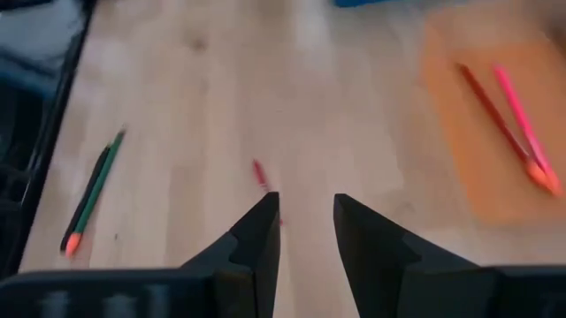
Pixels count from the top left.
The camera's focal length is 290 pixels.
Prompt: how far sideways is the green pencil at (x=75, y=237) from the tool tip
Roughly is fine.
Response: Left 26 centimetres

Prompt: I'm the arm. In my wrist camera, how far is the green pencil at (x=75, y=237) above or below where I'm pointing? Roughly is fine.
Response: Down 16 centimetres

Prompt: Along the approach vector, what's the offset from the TCP to the green pencil at (x=75, y=237)? Roughly is fine.
Response: 19 centimetres

